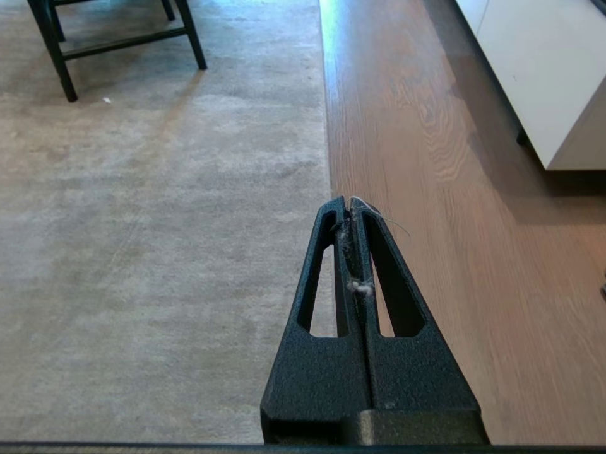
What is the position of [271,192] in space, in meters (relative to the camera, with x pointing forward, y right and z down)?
(0.999, -0.076, -0.084)

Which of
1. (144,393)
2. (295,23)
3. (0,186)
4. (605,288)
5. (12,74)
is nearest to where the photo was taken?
(144,393)

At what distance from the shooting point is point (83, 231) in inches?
36.48

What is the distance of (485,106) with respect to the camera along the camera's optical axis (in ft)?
3.975

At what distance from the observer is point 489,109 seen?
120.3cm

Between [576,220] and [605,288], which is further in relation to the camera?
[576,220]

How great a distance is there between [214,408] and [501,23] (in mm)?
1177

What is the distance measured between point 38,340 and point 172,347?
0.256 metres

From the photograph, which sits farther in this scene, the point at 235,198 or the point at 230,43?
the point at 230,43

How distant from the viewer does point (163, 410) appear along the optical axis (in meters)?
0.696

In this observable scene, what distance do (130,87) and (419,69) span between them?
0.920 meters

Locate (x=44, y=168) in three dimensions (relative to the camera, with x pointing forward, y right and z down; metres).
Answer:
(1.049, -0.658, -0.148)

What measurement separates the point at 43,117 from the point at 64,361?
0.770 metres

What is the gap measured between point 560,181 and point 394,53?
27.50 inches

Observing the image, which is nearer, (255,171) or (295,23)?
(255,171)

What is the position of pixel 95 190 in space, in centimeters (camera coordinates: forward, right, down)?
(100.2, -50.6, -8.8)

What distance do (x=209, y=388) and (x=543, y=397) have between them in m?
0.590

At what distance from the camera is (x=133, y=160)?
1.069 metres

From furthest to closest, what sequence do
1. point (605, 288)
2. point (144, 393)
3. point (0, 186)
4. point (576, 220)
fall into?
1. point (0, 186)
2. point (576, 220)
3. point (605, 288)
4. point (144, 393)

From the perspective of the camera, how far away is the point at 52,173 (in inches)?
40.93

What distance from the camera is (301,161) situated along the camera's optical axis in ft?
3.493

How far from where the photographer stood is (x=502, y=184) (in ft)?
3.325

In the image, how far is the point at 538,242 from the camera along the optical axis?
2.963ft
